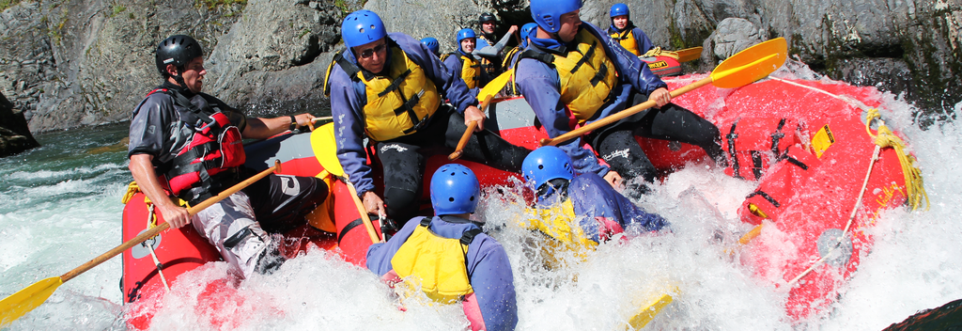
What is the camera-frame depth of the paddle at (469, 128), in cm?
302.5
